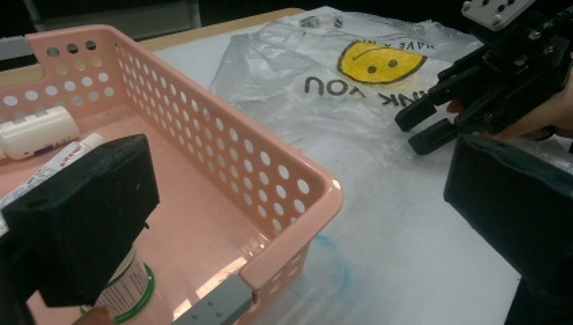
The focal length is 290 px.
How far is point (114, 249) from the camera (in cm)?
6.6
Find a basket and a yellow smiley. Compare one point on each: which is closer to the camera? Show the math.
Basket: at (252, 199), depth ≈ 20.5 cm
Yellow smiley: at (373, 64), depth ≈ 42.9 cm
Comparison: 20.5 < 42.9
Answer: basket
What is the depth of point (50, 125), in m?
0.250
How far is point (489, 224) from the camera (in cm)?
6.8
